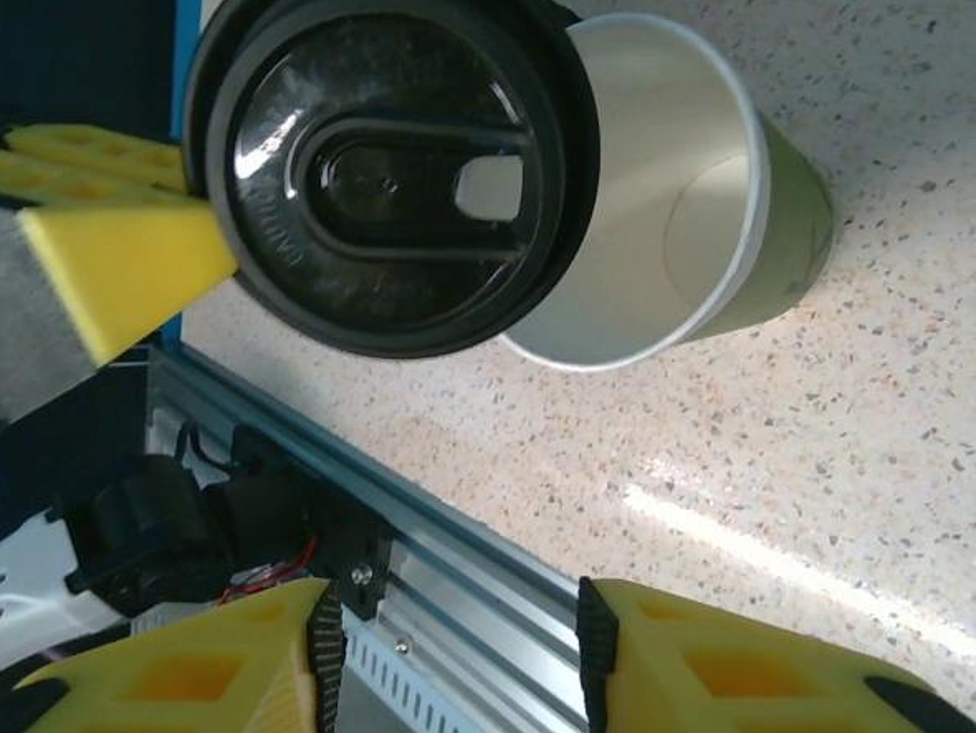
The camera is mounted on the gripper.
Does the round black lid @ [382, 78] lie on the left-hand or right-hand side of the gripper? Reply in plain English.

The round black lid? left.

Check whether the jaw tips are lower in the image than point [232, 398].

Yes.

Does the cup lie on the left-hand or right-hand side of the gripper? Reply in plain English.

The cup? right.

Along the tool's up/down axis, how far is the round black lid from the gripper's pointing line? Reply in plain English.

Shift 6.8 centimeters up to line up.

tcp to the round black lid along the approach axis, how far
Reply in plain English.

Looks like 6.3 centimeters.

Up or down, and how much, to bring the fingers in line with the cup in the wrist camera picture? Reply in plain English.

I'd say 0.8 centimeters up.

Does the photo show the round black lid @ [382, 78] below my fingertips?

No.

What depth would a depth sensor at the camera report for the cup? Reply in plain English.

Maybe 24.9 centimeters.

